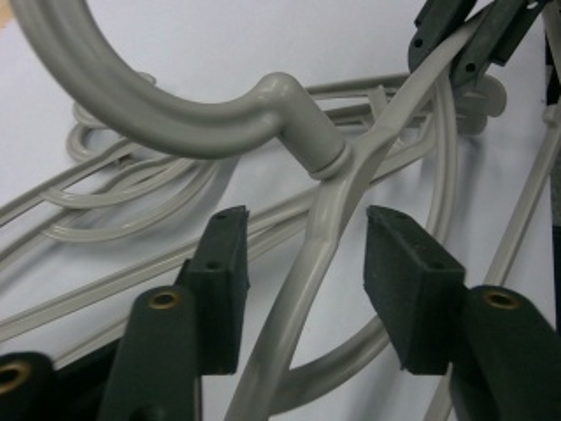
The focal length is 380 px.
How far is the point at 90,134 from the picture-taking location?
0.942 feet

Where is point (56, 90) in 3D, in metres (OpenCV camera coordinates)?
(-0.190, -0.102, 0.319)

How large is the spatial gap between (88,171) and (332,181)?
0.708ft

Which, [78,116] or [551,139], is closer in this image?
[551,139]

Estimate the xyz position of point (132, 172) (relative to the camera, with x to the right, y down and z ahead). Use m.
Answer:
(-0.097, -0.025, 0.246)

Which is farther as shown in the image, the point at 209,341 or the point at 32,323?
the point at 32,323

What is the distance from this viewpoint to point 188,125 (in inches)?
2.55

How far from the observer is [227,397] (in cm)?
18.3

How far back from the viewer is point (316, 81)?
0.303 meters

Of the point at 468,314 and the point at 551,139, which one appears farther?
the point at 551,139

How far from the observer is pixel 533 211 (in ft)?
0.746

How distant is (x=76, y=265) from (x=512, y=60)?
1.155 feet

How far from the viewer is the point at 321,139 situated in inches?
3.38

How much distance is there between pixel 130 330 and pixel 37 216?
0.767 ft

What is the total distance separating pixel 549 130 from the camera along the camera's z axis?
0.847 ft

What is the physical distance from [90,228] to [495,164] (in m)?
0.266

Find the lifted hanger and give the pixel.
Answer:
(318,255)

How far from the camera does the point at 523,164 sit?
248 mm
